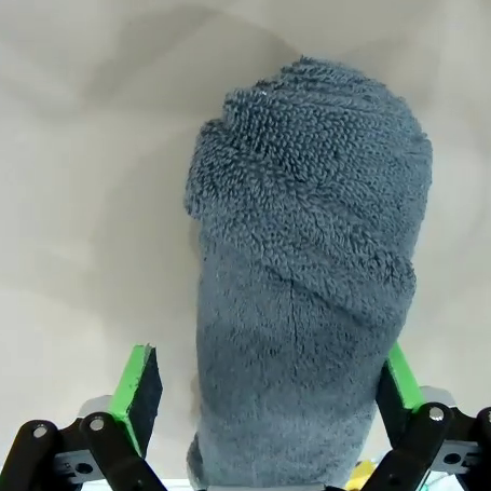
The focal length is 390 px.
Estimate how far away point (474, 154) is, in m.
0.175
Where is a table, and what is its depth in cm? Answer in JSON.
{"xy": [44, 248], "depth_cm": 15.2}
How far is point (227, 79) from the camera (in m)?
0.142
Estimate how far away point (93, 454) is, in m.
0.089
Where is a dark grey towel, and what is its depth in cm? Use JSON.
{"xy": [309, 303], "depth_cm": 10.9}
